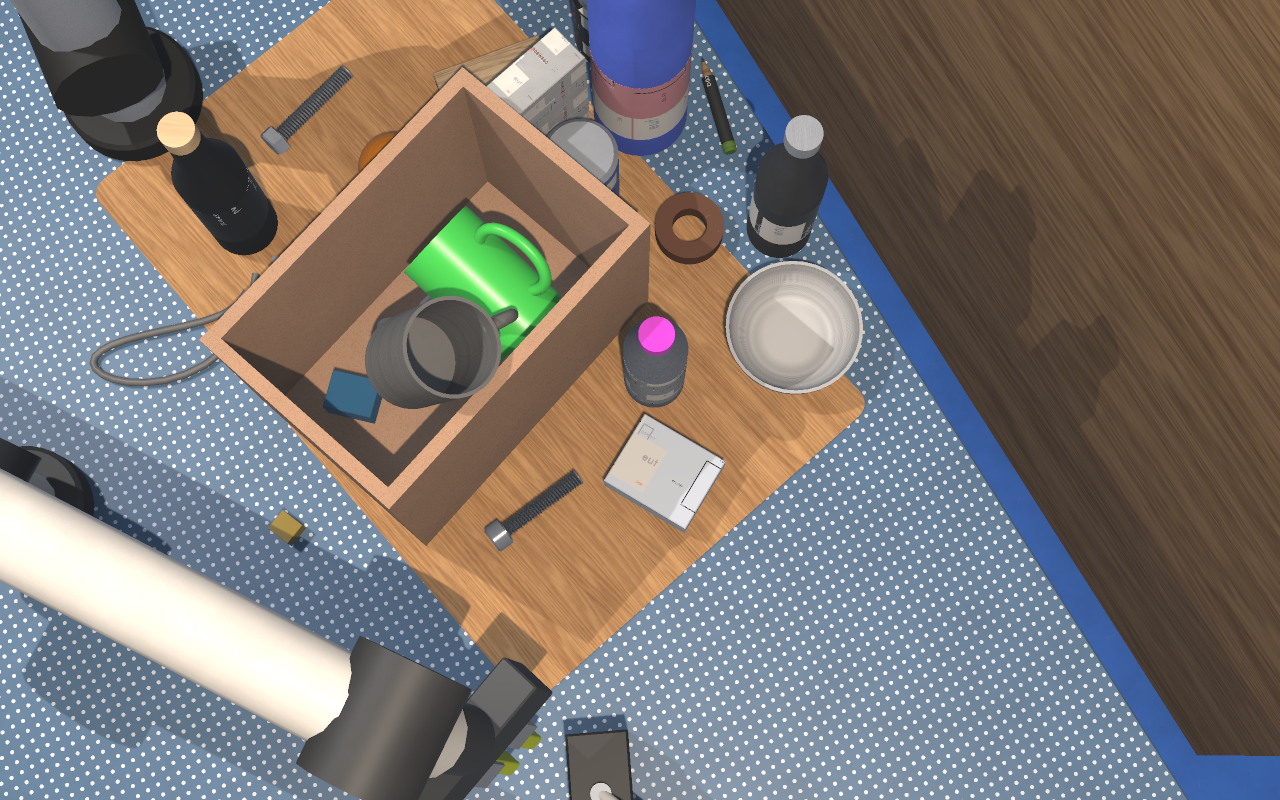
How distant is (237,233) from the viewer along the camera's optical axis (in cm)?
141.6

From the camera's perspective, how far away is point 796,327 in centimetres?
145.7

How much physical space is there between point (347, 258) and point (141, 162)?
0.965 ft

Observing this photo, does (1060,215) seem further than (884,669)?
Yes

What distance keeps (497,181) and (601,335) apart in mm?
182

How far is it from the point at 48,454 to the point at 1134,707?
54.19 inches

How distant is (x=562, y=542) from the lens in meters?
1.418

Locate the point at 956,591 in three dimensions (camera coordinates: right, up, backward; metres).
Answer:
(0.280, -0.169, -1.412)

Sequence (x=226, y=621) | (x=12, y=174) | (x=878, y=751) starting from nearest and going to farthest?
(x=226, y=621) < (x=878, y=751) < (x=12, y=174)

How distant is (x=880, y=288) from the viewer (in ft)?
7.151

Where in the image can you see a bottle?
[218,187]

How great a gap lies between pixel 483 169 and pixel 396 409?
0.762 ft

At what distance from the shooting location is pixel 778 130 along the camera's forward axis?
222.9 centimetres

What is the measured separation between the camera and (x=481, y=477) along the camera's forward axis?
55.33 inches

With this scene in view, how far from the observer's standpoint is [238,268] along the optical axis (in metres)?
1.472

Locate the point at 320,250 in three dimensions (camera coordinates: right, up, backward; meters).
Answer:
(-0.254, 0.119, -1.271)

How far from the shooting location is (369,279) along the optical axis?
4.630ft

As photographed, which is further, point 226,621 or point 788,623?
point 788,623
